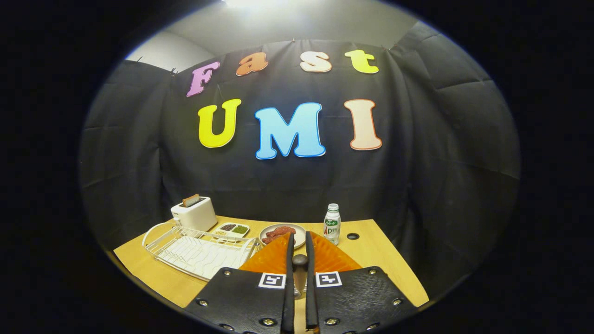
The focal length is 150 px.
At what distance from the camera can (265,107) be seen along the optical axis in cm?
70.8

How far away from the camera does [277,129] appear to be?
71.9 cm

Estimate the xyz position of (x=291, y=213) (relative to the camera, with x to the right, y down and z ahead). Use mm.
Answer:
(-50, 244, 772)

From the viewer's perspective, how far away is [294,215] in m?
0.771

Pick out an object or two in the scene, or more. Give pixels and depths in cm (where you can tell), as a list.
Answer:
- small square marker (272, 280): 5.7 cm
- dark-handled spoon (299, 272)

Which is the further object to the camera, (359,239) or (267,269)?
(359,239)

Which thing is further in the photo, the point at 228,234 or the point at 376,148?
the point at 376,148

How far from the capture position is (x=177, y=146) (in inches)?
30.29

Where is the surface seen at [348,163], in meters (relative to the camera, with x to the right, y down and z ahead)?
(0.228, -0.056, 0.709)

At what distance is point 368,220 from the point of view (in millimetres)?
732

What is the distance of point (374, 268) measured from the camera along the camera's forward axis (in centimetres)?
6.1

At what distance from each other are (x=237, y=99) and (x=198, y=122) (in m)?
0.306

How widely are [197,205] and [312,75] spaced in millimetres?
949

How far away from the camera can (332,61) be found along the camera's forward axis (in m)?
0.635

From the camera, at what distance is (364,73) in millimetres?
629

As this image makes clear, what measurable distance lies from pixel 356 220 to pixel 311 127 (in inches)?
23.52

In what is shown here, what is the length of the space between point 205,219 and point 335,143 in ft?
2.499

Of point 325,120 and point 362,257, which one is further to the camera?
point 325,120
